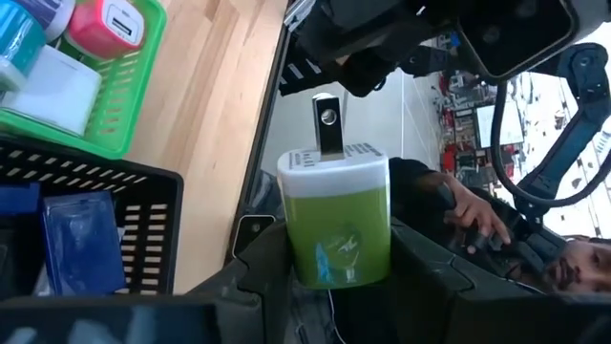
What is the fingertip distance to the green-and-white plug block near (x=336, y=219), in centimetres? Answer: 3.3
